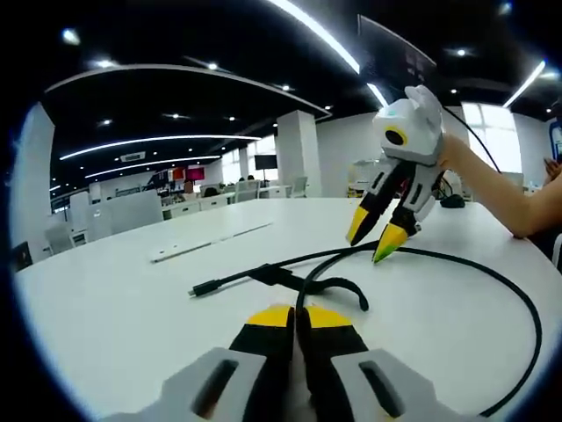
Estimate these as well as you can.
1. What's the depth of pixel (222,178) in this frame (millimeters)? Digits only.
5622
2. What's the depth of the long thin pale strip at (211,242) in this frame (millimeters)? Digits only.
340
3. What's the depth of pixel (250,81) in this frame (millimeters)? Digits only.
2452
